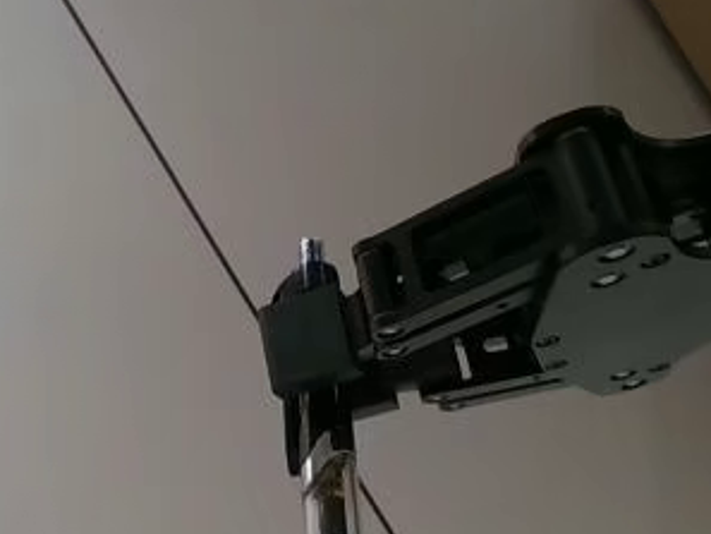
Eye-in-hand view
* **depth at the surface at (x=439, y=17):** 0.786 m
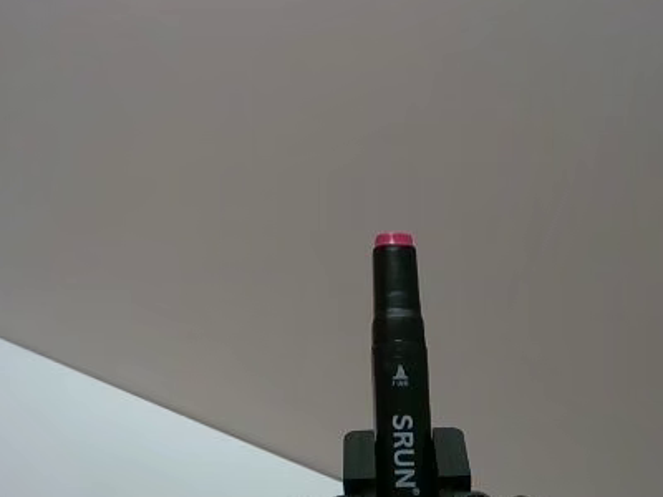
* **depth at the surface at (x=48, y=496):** 0.442 m
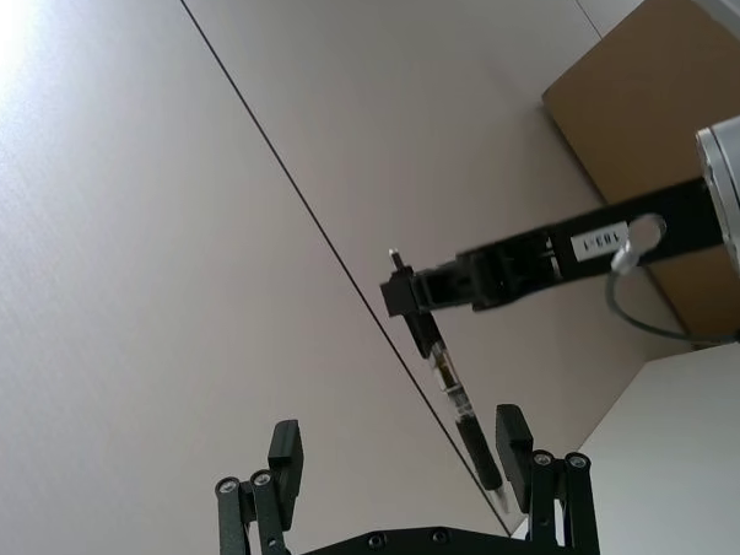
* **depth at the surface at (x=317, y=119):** 0.663 m
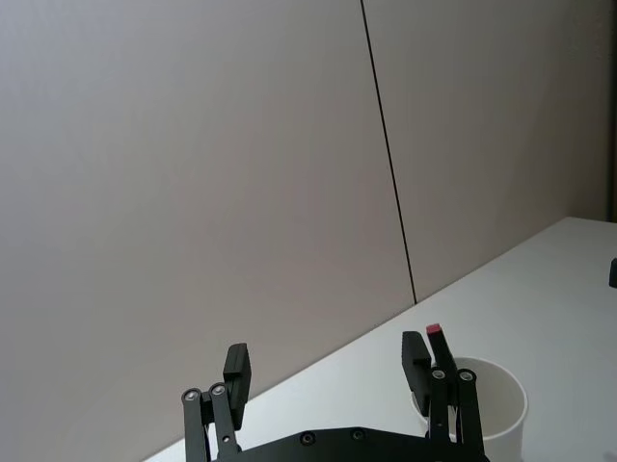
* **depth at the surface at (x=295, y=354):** 0.533 m
